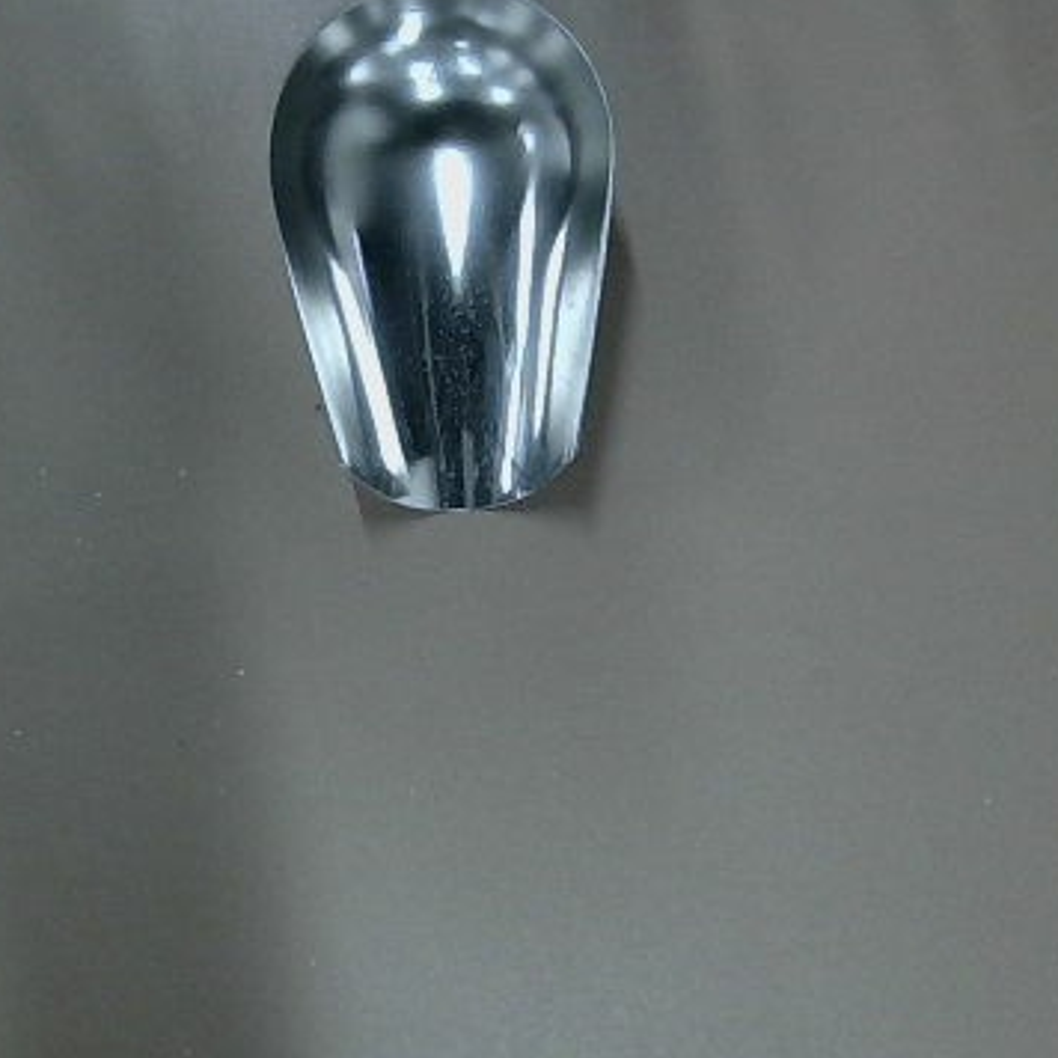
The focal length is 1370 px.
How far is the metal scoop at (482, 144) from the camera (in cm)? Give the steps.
True size ≈ 9.5 cm
Edge pixels: (271, 144), (613, 144)
Apparent size = 613 - 271 = 342 px
Depth = focal length * true size / apparent size = 1370 * 9.5 / 342 = 38.1 cm
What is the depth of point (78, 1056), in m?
0.406
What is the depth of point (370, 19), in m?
0.378
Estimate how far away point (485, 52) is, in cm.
37.8
